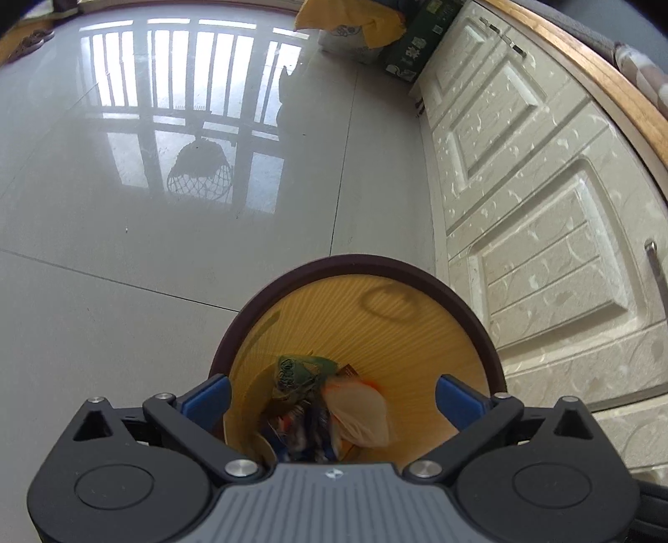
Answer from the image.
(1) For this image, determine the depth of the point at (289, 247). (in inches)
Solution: Somewhere near 21.0 inches.
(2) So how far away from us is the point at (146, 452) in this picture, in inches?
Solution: That's 2.3 inches.
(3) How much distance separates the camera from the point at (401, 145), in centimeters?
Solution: About 75.2 centimeters from the camera.
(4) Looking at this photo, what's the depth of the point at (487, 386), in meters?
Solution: I'd estimate 0.252 meters.
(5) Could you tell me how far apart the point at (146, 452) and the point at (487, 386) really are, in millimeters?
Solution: Close to 270 millimeters.
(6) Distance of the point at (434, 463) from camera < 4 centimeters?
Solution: no
